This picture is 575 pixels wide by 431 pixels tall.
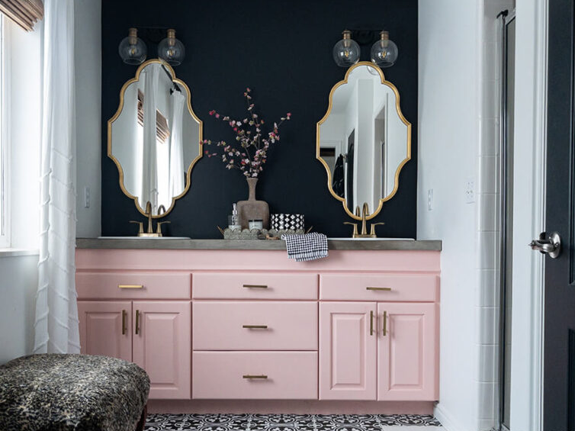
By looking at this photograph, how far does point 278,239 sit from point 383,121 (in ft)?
3.66

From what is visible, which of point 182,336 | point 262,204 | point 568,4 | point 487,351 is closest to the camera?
point 568,4

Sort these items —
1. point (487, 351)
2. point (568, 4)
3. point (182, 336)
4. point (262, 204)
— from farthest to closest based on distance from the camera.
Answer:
point (262, 204) > point (182, 336) > point (487, 351) > point (568, 4)

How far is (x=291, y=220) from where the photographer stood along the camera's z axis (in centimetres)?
343

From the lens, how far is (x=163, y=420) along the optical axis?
2.78m

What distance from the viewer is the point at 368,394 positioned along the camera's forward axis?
2844 mm

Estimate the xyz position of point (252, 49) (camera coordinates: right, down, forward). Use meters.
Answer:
(-0.23, -1.06, 3.54)

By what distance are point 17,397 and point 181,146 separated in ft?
7.04

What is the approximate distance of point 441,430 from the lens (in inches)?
104

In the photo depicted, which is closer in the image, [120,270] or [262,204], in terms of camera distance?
[120,270]

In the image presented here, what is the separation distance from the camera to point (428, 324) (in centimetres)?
287

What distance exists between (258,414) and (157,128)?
1876 mm

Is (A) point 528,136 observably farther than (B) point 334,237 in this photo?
No

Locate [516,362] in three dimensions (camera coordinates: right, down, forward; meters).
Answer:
(0.64, 0.41, 1.50)

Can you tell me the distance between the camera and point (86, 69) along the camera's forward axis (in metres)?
3.23

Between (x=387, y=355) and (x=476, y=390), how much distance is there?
1.97 feet

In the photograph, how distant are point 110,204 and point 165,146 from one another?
0.51 m

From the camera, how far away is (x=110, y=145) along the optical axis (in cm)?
349

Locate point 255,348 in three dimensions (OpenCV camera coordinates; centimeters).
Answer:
(-17, 71, 284)

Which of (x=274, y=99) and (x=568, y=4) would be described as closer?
(x=568, y=4)

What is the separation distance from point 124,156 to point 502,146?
2263mm

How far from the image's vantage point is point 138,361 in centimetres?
282

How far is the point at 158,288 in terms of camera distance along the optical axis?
2858mm
